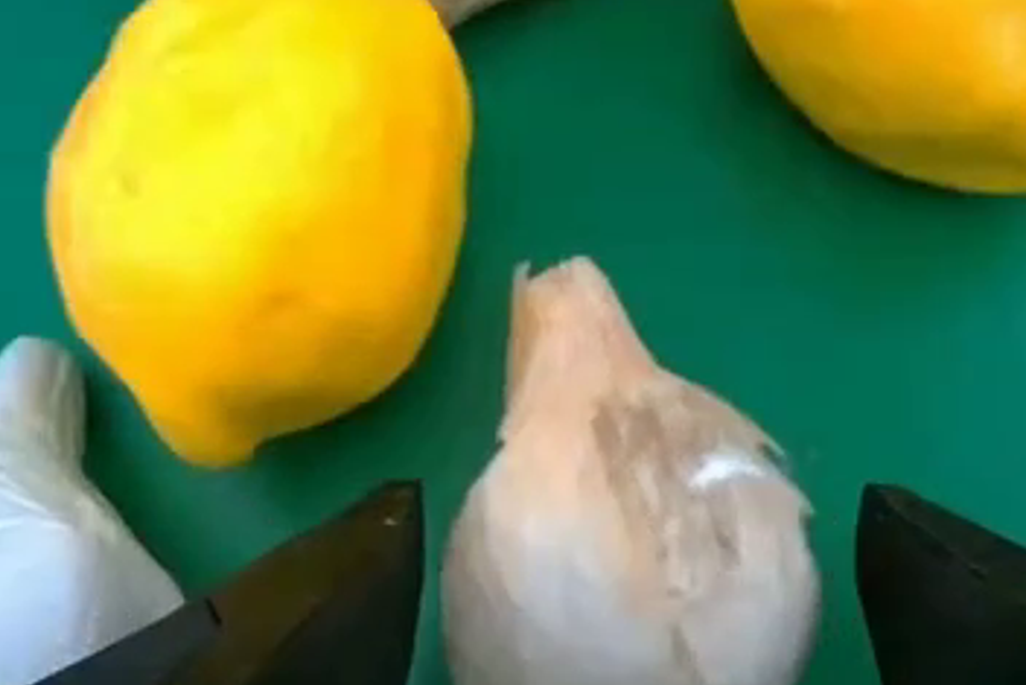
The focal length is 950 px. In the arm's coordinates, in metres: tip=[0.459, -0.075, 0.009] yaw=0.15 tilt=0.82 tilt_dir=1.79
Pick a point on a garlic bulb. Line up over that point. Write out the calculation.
Garlic bulb: pixel (625, 540)
Going straight down, the gripper lands at: (649, 523)
Error right in the picture: about -0.003 m
Error up in the picture: about -0.007 m
Picture right, in the arm's axes = (cos(yaw), sin(yaw)) = (cos(0.15), sin(0.15)) = (0.989, 0.149)
Picture up, in the arm's axes = (-sin(yaw), cos(yaw)) = (-0.149, 0.989)
Move = error right * picture right + error up * picture up = -0.003 * (0.989, 0.149) + (-0.007) * (-0.149, 0.989) = (-0.002, -0.007) m
Goal = tip + move = (0.459, -0.075) + (-0.002, -0.007) = (0.457, -0.082) m
Distance to move = sqrt((-0.002)^2 + (-0.007)^2) = 0.007 m
Lined up to begin with (within 0.02 m)? 0.007 < 0.02, so yes
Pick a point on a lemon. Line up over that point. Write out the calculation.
Lemon: pixel (255, 182)
Going straight down, the gripper lands at: (649, 523)
Error right in the picture: about -0.040 m
Error up in the picture: about 0.026 m
Picture right, in the arm's axes = (cos(yaw), sin(yaw)) = (cos(0.15), sin(0.15)) = (0.989, 0.149)
Picture up, in the arm's axes = (-sin(yaw), cos(yaw)) = (-0.149, 0.989)
Move = error right * picture right + error up * picture up = -0.040 * (0.989, 0.149) + 0.026 * (-0.149, 0.989) = (-0.043, 0.020) m
Goal = tip + move = (0.459, -0.075) + (-0.043, 0.020) = (0.416, -0.055) m
Distance to move = sqrt((-0.043)^2 + 0.020^2) = 0.047 m
Lined up to begin with (within 0.02 m)? 0.047 >= 0.02, so no
